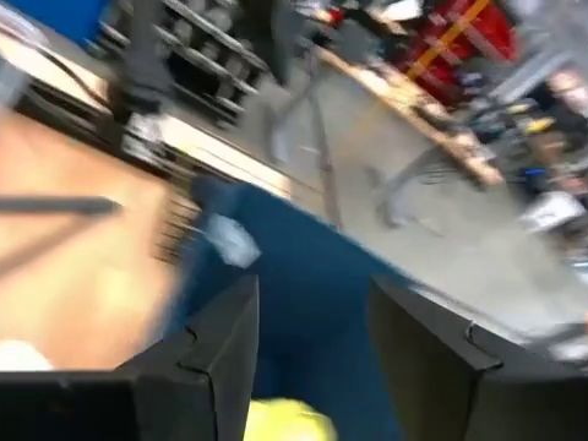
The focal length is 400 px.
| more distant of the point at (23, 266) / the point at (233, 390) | point at (23, 266) |
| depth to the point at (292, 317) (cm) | 52.8 |
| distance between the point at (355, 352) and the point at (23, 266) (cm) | 43.0 |
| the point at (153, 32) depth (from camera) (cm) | 58.9 |
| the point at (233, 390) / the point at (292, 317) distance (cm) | 46.8 |
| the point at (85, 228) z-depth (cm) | 54.5 |
